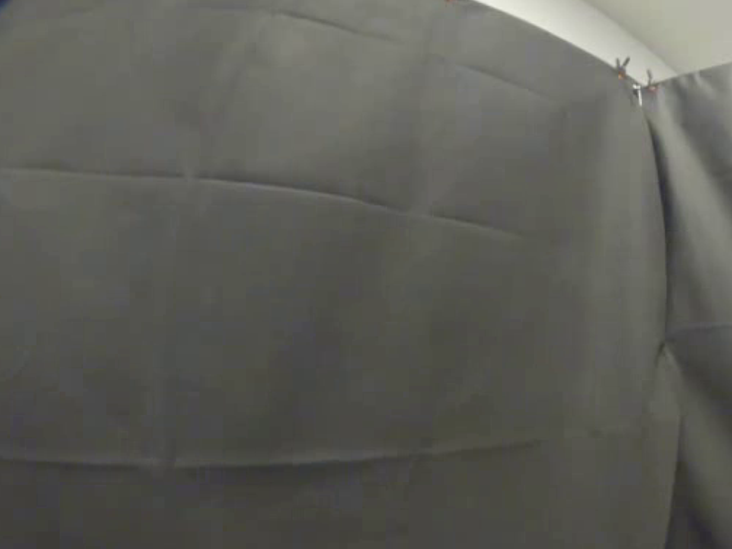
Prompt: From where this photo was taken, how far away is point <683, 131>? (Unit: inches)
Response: Around 38.9 in.

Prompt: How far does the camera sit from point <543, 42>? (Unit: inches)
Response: Around 42.2 in.

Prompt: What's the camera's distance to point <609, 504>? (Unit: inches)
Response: Around 27.3 in.

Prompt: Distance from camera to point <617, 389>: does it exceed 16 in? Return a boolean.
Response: True

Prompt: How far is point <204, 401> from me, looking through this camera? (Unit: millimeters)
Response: Around 576 mm.

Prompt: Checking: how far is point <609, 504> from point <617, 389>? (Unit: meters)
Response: Around 0.269 m.

